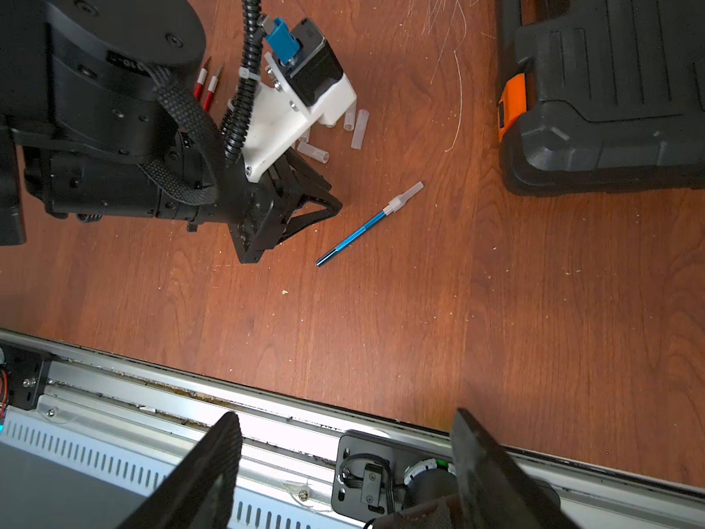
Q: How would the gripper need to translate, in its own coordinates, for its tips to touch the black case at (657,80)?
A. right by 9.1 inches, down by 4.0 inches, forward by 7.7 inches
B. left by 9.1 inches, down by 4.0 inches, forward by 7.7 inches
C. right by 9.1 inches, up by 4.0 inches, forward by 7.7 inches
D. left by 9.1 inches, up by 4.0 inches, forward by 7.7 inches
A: C. right by 9.1 inches, up by 4.0 inches, forward by 7.7 inches
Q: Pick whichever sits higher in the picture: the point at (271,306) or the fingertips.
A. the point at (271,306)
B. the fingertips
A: A. the point at (271,306)
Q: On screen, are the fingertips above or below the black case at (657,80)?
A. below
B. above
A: A. below
